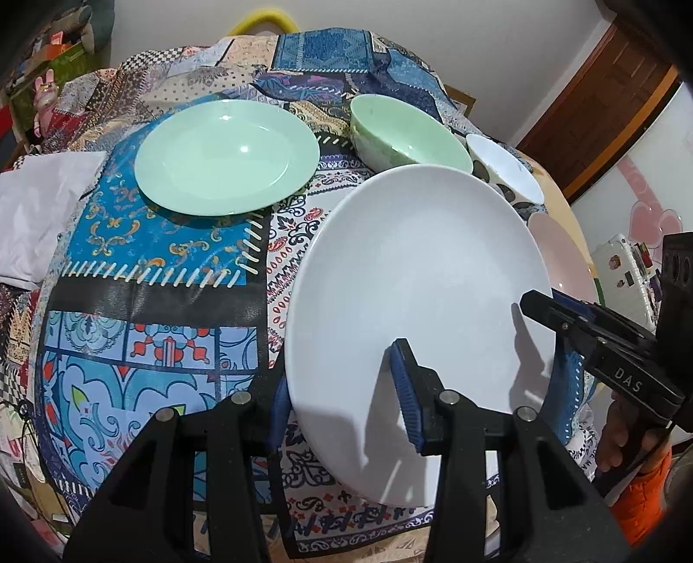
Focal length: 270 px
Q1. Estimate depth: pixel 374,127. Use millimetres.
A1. 271 mm

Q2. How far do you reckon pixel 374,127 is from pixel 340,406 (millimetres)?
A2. 287 mm

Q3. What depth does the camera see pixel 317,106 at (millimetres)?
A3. 278 mm

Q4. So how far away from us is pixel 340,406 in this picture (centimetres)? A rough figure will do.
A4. 10 cm

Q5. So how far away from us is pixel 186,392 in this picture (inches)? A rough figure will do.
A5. 5 in

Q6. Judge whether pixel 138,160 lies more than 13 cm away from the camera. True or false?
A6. True

